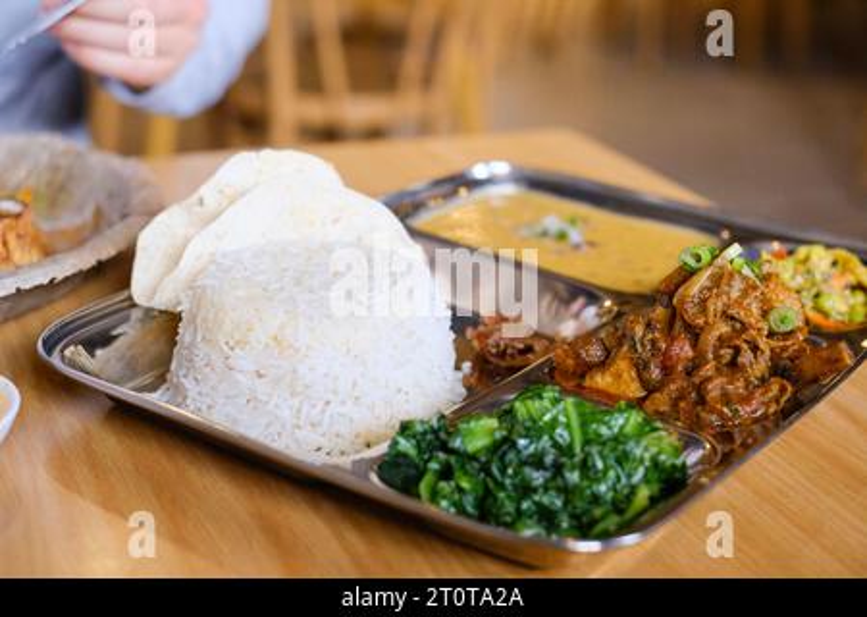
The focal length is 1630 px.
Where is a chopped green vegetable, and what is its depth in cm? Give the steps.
Location: (540, 463)
Edge pixels: (382, 463), (683, 467)
Size in pixels = √((683 - 382)² + (467 - 463)²) = 301 px
Actual size ≈ 10.5 cm
Depth = focal length × actual size / size in pixels = 1630 × 10.5 / 301 = 56.9 cm
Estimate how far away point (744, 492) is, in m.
0.611
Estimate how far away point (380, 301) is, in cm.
66.4
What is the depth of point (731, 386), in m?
0.645
